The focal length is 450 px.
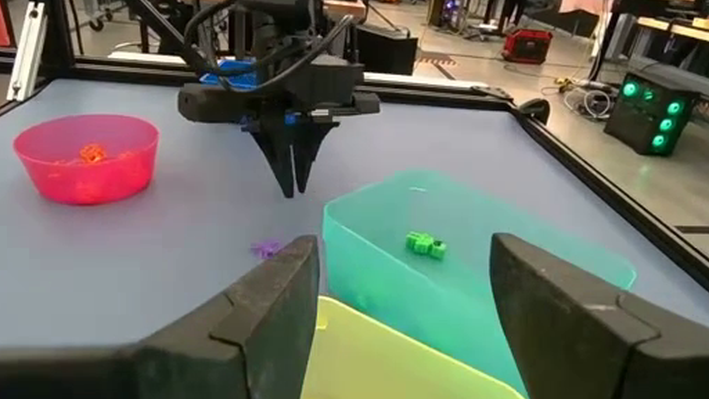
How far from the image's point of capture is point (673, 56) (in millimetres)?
3375

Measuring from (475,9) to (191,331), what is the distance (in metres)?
5.703

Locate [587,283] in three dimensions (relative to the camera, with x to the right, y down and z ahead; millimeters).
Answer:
(43, 15, 82)

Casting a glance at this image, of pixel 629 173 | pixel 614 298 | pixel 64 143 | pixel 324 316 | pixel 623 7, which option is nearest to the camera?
pixel 614 298

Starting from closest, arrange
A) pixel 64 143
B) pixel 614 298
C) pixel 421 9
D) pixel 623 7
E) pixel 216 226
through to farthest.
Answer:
pixel 614 298 < pixel 216 226 < pixel 64 143 < pixel 623 7 < pixel 421 9

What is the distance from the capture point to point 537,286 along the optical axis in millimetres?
83

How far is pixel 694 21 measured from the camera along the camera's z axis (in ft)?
10.427

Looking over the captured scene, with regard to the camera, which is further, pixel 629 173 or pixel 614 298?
pixel 629 173

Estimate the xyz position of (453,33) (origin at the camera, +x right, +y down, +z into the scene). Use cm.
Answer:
(115.0, -192.3, 514.4)

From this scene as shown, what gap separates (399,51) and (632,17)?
2.406 m

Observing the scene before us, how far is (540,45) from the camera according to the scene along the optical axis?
15.336ft

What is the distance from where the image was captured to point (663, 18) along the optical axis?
11.056 ft

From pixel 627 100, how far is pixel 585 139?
17.37 inches

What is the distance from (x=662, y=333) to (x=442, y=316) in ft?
0.676

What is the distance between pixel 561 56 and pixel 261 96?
18.220 ft

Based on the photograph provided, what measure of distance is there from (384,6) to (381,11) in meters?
0.185

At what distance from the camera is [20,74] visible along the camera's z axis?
58.8cm

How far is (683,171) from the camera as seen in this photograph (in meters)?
3.028

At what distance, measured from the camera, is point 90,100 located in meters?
0.615

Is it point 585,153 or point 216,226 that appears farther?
point 585,153

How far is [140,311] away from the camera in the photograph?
0.290 metres

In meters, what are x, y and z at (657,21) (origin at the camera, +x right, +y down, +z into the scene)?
(2.312, -1.359, 3.333)
